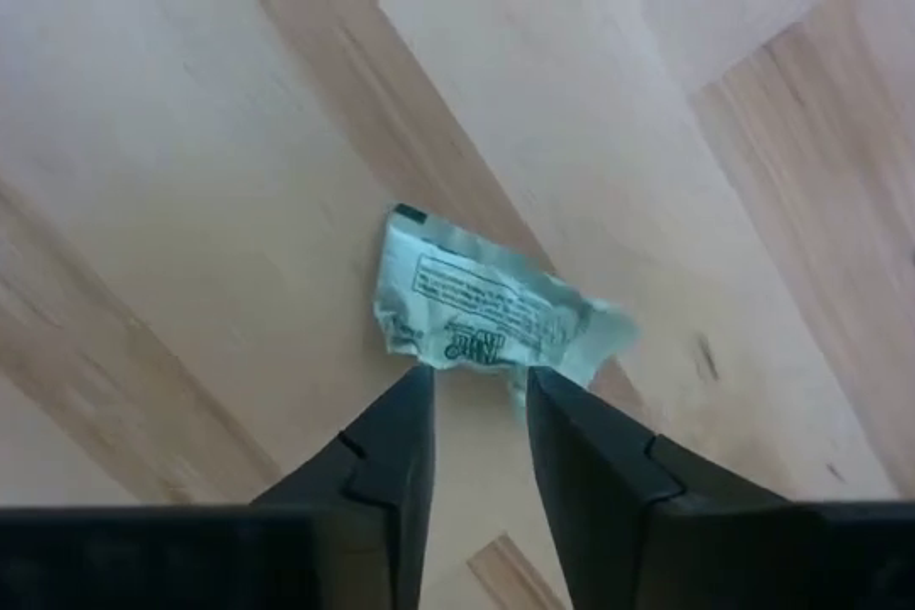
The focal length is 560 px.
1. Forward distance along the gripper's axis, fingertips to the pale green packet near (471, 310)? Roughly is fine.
Roughly 1 cm
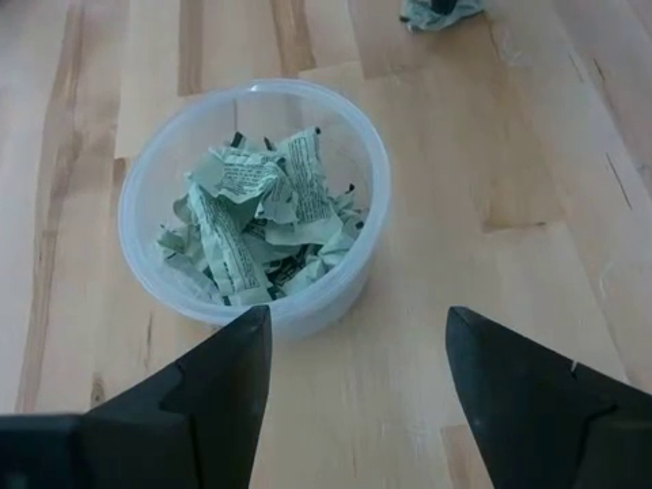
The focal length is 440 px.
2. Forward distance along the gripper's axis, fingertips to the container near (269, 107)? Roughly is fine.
Roughly 11 cm
